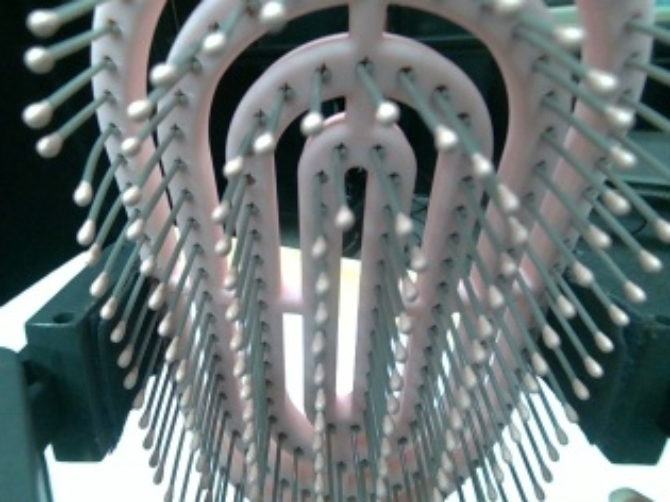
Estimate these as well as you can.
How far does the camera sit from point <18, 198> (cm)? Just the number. 94.6
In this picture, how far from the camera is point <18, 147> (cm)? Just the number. 93.7
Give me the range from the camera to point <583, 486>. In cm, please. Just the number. 22.3
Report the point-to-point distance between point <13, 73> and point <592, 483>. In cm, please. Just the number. 115.6
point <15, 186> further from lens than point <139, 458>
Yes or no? yes
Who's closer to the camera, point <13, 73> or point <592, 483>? point <592, 483>
